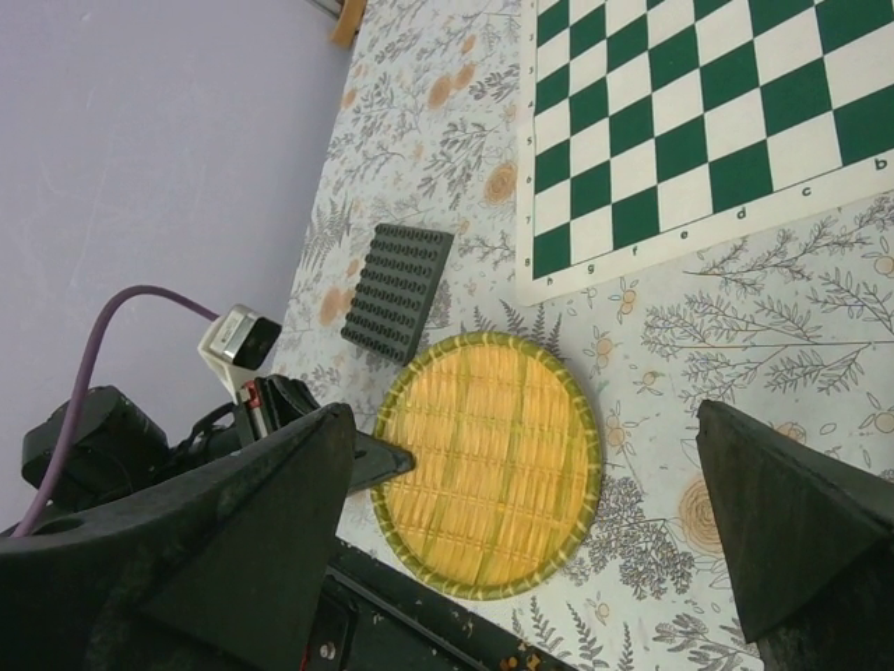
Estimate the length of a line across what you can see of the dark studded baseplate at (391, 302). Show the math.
Actual span: about 12.4 cm
Endpoints: (375, 351), (416, 228)
Span in the image = sqrt((416 - 375)^2 + (351 - 228)^2) = 130 px
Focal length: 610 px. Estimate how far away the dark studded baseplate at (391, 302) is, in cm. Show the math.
Depth = focal length * actual span / span in the image = 610 * 12.4 / 130 = 58.2 cm
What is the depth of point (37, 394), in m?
0.67
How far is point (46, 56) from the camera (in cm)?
66.5
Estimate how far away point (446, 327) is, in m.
0.53
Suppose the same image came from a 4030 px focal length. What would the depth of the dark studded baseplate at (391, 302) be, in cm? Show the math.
Depth = focal length * actual span / span in the image = 4030 * 12.4 / 130 = 384.4 cm
